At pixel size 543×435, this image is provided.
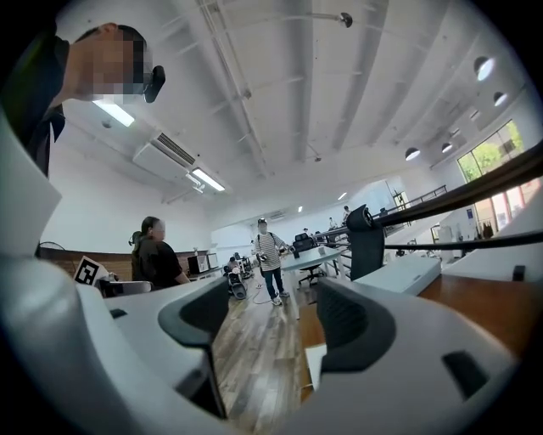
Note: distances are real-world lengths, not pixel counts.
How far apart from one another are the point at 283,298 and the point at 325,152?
15.438 ft

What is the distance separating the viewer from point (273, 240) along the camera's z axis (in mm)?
2394

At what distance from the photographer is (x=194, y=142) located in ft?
7.433

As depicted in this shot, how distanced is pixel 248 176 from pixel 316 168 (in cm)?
238.2

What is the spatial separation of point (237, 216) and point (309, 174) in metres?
2.900

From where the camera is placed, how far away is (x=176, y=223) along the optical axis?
10.364 feet

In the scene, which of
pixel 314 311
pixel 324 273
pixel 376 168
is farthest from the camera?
pixel 376 168

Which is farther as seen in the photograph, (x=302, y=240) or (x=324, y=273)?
(x=302, y=240)

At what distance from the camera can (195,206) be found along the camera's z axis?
4.134m

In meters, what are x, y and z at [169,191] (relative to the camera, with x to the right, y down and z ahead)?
(-2.921, -0.691, 3.075)

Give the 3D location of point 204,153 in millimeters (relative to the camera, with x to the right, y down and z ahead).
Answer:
(-1557, -1468, 2645)

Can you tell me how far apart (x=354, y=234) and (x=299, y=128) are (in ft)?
10.207

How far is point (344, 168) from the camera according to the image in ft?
13.268

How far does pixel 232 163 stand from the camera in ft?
10.869

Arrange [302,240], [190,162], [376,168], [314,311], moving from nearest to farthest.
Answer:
1. [314,311]
2. [190,162]
3. [302,240]
4. [376,168]

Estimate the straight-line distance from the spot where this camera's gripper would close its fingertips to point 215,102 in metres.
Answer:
2.732

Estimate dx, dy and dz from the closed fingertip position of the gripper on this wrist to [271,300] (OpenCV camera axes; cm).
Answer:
(0.9, 160.1, 212.4)

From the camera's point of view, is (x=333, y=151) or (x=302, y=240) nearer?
(x=302, y=240)

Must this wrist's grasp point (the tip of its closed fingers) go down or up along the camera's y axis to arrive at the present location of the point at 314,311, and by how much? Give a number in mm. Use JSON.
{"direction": "down", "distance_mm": 372}

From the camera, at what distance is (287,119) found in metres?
2.545

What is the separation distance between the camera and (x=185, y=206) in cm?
365.2

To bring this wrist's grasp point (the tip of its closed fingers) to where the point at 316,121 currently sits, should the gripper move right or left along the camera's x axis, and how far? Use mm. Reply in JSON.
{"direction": "right", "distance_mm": 1185}

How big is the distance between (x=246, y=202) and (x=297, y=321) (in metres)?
3.787

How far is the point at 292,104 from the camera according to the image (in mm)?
2212

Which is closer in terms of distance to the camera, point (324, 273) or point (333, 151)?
point (324, 273)

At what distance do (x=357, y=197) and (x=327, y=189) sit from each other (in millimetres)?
2039

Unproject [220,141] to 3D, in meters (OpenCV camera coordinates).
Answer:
(-1.136, -1.660, 2.518)
